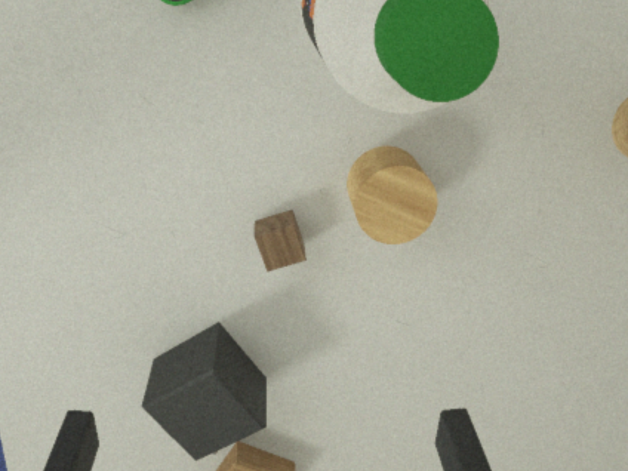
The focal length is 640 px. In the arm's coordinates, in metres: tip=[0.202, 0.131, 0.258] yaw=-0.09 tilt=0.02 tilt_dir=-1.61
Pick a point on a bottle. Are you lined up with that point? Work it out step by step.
Bottle: pixel (406, 28)
Spot straight below the gripper: (265, 152)
Error right in the image ≈ 0.034 m
Error up in the image ≈ 0.072 m
Image right, in the arm's axes = (cos(yaw), sin(yaw)) = (cos(-0.09), sin(-0.09)) = (0.996, -0.090)
Image up, in the arm's axes = (-sin(yaw), cos(yaw)) = (0.090, 0.996)
Move = error right × image right + error up × image up = 0.034 × (0.996, -0.090) + 0.072 × (0.090, 0.996) = (0.040, 0.069) m
Goal = tip + move = (0.202, 0.131) + (0.040, 0.069) = (0.242, 0.200) m
Distance to move = √(0.040² + 0.069²) = 0.080 m
Lined up (within 0.02 m)? 0.080 ≥ 0.02, so no
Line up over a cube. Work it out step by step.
Cube: pixel (279, 240)
Spot straight below the gripper: (265, 152)
Error right in the image ≈ 0.005 m
Error up in the image ≈ -0.036 m
Image right, in the arm's axes = (cos(yaw), sin(yaw)) = (cos(-0.09), sin(-0.09)) = (0.996, -0.090)
Image up, in the arm's axes = (-sin(yaw), cos(yaw)) = (0.090, 0.996)
Move = error right × image right + error up × image up = 0.005 × (0.996, -0.090) + (-0.036) × (0.090, 0.996) = (0.002, -0.036) m
Goal = tip + move = (0.202, 0.131) + (0.002, -0.036) = (0.204, 0.095) m
Distance to move = √(0.002² + (-0.036)²) = 0.036 m
Lined up before the move (within 0.02 m)? 0.036 ≥ 0.02, so no
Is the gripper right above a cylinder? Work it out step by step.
Cylinder: pixel (391, 196)
Spot straight below the gripper: (265, 152)
Error right in the image ≈ 0.054 m
Error up in the image ≈ -0.010 m
Image right, in the arm's axes = (cos(yaw), sin(yaw)) = (cos(-0.09), sin(-0.09)) = (0.996, -0.090)
Image up, in the arm's axes = (-sin(yaw), cos(yaw)) = (0.090, 0.996)
Move = error right × image right + error up × image up = 0.054 × (0.996, -0.090) + (-0.010) × (0.090, 0.996) = (0.053, -0.015) m
Goal = tip + move = (0.202, 0.131) + (0.053, -0.015) = (0.255, 0.116) m
Distance to move = √(0.053² + (-0.015)²) = 0.055 m
Lined up (within 0.02 m)? 0.055 ≥ 0.02, so no
